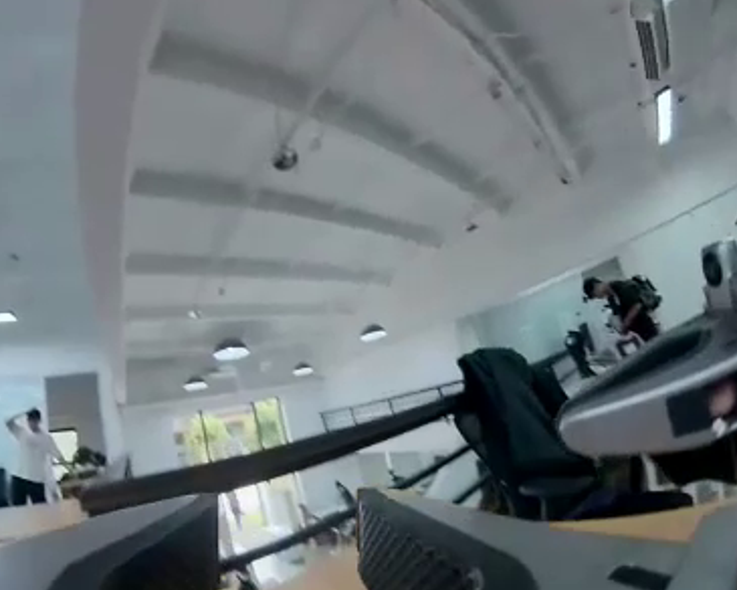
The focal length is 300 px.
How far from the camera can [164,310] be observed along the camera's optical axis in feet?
16.253

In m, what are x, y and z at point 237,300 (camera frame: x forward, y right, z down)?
(5.831, -2.629, 0.050)

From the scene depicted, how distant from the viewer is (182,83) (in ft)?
6.739

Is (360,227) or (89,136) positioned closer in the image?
(89,136)

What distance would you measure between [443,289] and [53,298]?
291.09 inches

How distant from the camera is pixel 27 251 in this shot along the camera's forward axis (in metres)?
2.446

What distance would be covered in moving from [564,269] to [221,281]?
5.911m

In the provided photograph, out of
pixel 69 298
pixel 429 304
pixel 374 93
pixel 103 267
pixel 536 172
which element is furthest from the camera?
pixel 429 304

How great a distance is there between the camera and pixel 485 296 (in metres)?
6.126

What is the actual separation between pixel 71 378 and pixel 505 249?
8.034 metres

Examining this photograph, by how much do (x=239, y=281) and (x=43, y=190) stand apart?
3440mm

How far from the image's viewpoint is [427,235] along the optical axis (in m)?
6.229

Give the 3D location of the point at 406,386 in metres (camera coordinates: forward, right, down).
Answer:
(7.245, 0.971, 2.164)

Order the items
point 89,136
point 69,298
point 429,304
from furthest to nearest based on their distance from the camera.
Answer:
1. point 429,304
2. point 69,298
3. point 89,136

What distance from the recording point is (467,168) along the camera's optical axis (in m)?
4.553

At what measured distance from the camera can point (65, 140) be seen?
1818 millimetres

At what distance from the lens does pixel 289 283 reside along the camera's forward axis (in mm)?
5976

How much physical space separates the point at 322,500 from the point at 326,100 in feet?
28.934

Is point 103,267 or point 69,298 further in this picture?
point 69,298

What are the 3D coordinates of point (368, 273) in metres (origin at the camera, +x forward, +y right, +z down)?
(7.058, 0.007, -0.482)

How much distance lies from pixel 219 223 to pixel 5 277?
3.433 meters

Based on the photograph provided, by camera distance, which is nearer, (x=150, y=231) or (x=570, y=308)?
(x=150, y=231)

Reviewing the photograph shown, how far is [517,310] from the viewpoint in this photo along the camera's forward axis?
6087mm
